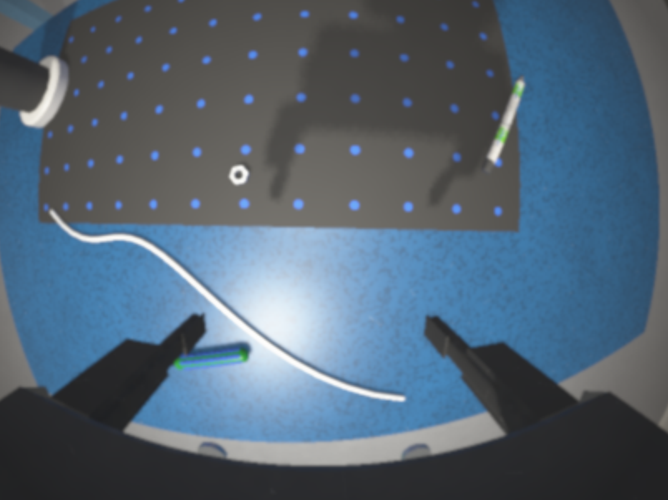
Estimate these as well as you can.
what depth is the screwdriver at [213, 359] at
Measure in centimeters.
I'd say 22.3 cm.
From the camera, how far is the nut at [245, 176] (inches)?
About 8.1 in.
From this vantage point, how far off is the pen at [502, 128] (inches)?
8.0 in.
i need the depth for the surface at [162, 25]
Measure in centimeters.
I'd estimate 18.2 cm.
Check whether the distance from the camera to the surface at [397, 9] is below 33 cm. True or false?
true
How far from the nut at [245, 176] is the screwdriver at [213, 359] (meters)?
Straight line: 0.159 m.
